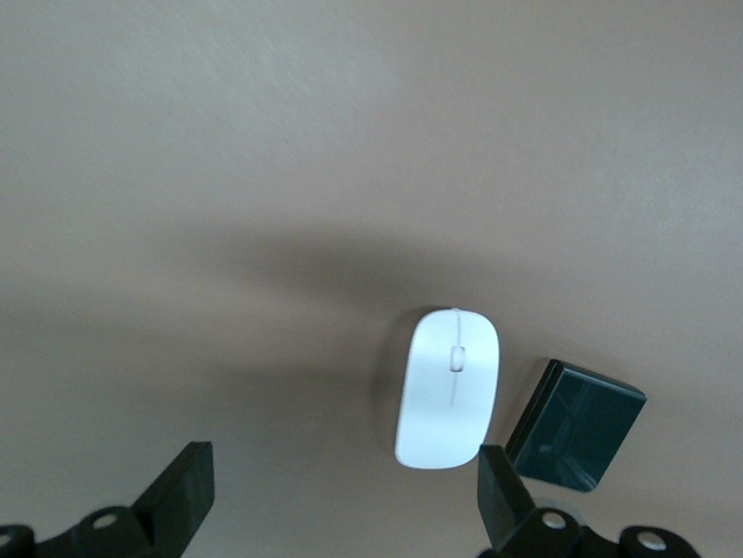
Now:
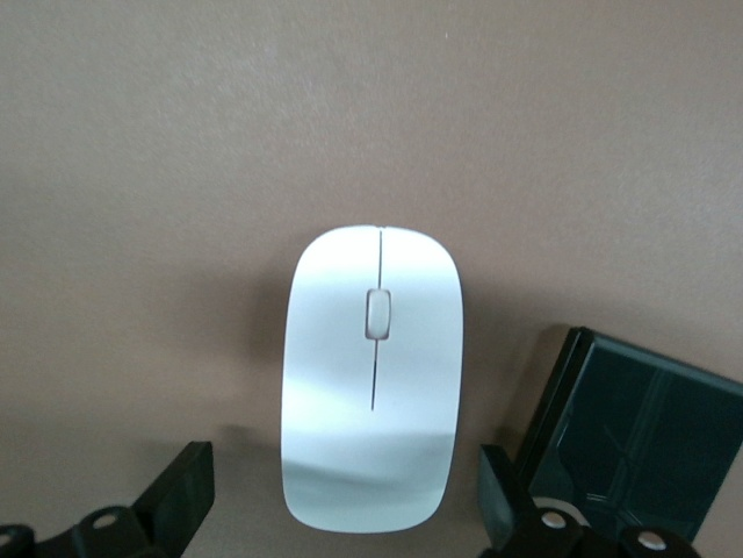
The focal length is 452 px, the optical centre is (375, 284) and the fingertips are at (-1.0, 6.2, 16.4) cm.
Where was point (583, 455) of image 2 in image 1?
[545, 421]
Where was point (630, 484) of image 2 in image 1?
[571, 437]
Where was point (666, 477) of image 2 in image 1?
[591, 437]
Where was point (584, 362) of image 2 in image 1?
[557, 381]
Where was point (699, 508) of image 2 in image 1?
[607, 454]
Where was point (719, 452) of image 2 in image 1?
[621, 424]
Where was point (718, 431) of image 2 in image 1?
[622, 413]
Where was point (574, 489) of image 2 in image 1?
[533, 443]
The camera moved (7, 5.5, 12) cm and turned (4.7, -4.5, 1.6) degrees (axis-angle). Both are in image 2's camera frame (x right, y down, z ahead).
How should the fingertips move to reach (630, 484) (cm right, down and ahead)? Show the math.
Match in image 1: (571, 437)
Lens distortion: small
Without the rotation = (571, 437) rotated by (-4.7, 4.5, -1.6) degrees = (627, 480)
Shift in y = 480 - 484 = -4 px, too small to triangulate
Depth ≈ 15.9 cm
Right of the camera = (x - centre x) · depth / focal length = (630 - 375) · 15.9 / 452 = 9.0 cm
Down from the camera = (y - centre y) · depth / focal length = (484 - 284) · 15.9 / 452 = 7.0 cm
Offset = (right, down, depth) - fingertips = (9.0, 7.0, 15.9) - (-1.0, 6.2, 16.4) = (10.0, 0.8, -0.5) cm
Between the fingers? no
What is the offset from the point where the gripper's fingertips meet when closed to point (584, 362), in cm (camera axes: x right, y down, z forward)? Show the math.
Match in image 1: (557, 381)
Lens distortion: small
Without the rotation = (557, 381) rotated by (-4.7, 4.5, -1.6) degrees = (608, 419)
Shift in y = 419 - 362 = 57 px
Pixels from centre = 419 - 284 = 135 px
Depth = (focal length · move down - pixels from centre · move ahead) / shift = (452 · 5.5 - 135 · 12) / 57 = (2486 - 1620) / 57 = 866 / 57 = 15.2 cm
Right of the camera = (x - centre x) · depth / focal length = (584 - 375) · 15.2 / 452 = 7.0 cm
Down from the camera = (y - centre y) · depth / focal length = (362 - 284) · 15.2 / 452 = 2.6 cm
Offset = (right, down, depth) - fingertips = (7.0, 2.6, 15.2) - (-1.0, 6.2, 16.4) = (8.0, -3.6, -1.2) cm
Between the fingers? no
